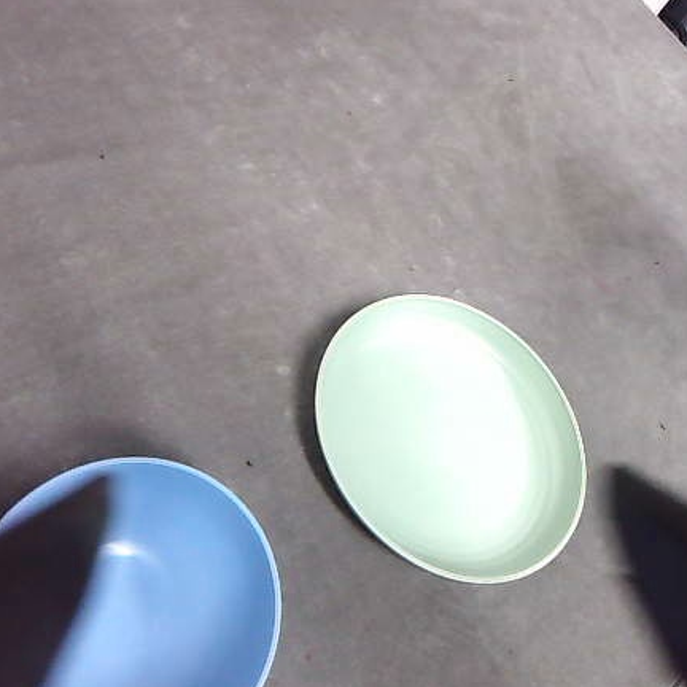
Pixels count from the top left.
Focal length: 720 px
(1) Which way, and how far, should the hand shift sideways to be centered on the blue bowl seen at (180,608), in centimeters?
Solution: That's 9.3 centimeters to the left.
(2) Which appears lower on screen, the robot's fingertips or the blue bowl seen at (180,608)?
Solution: In the image, the blue bowl seen at (180,608) appears lower than the robot's fingertips.
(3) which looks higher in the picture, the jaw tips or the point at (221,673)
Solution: The jaw tips are higher in the picture.
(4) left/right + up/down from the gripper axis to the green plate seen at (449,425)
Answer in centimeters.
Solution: It's 5.8 centimeters to the right and 17.6 centimeters down in the gripper's frame.
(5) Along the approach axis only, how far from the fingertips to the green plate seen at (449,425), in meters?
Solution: Approximately 0.336 meters.
